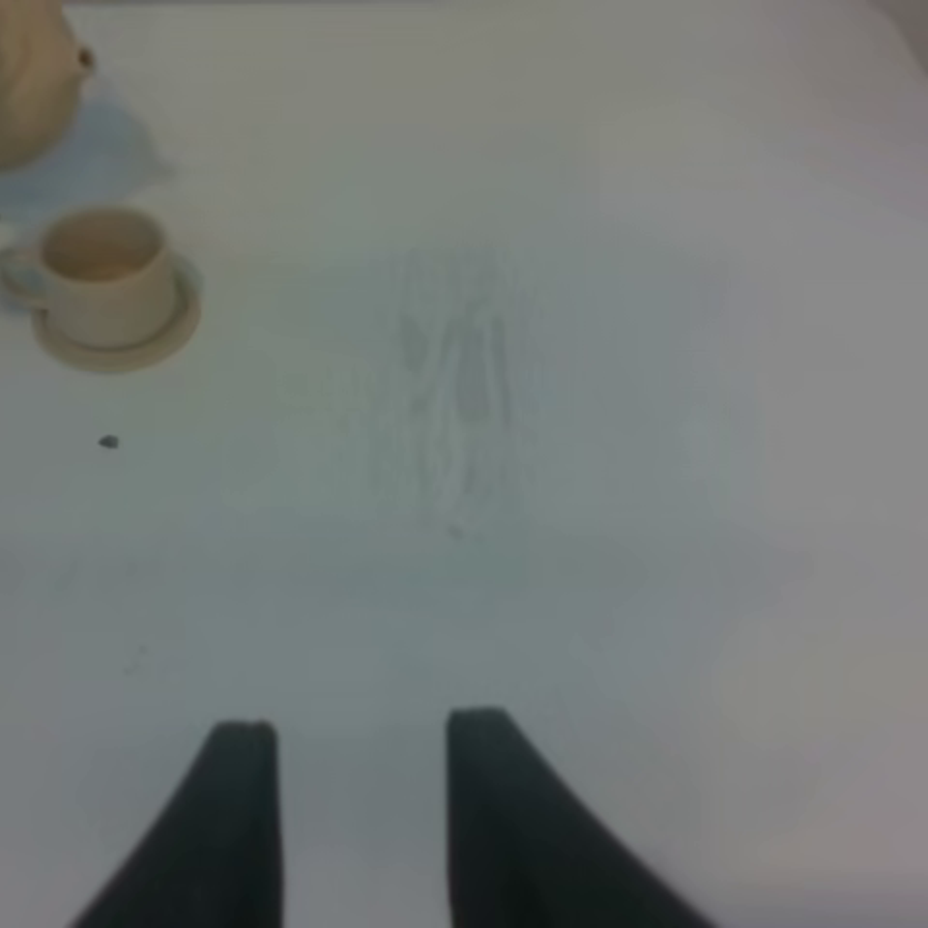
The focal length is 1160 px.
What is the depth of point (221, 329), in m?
0.517
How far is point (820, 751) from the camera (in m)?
0.107
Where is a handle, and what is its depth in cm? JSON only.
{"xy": [14, 269], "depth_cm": 51.2}
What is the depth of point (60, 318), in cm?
48.9
